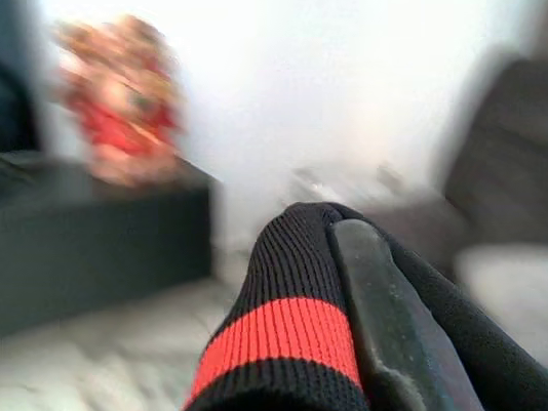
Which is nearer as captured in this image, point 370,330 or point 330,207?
point 370,330

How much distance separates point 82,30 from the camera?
1.088 meters

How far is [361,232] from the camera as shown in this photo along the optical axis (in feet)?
0.282

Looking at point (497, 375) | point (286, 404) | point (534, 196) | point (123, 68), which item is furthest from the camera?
point (123, 68)

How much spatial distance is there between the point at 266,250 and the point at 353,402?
0.099 feet

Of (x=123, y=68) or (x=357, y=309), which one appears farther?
(x=123, y=68)

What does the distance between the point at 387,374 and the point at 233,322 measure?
24mm

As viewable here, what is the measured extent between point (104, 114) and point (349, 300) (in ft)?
3.896

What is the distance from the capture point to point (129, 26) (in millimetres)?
1102

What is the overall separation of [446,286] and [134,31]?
1.216m

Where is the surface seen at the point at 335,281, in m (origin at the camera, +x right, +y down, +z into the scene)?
(0.010, 0.013, 0.069)

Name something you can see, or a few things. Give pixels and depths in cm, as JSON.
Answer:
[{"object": "black knitted garment", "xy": [282, 351], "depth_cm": 5.9}]

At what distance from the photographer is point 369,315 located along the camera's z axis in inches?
2.52

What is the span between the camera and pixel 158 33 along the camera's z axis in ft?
4.014

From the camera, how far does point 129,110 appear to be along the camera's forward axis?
114.0 centimetres

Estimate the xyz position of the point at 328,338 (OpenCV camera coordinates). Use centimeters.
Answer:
(0.8, 2.0, 6.2)

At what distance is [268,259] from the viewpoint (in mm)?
72

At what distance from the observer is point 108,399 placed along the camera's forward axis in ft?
3.691
